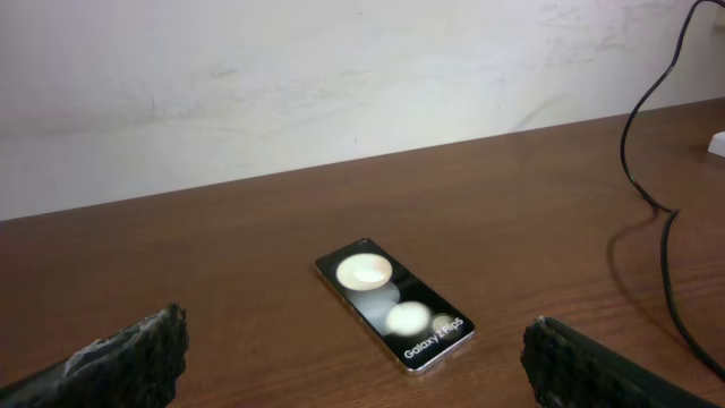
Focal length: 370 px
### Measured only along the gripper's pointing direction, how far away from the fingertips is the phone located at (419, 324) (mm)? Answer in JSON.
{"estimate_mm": 164}

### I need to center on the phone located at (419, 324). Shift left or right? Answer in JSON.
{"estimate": "right"}

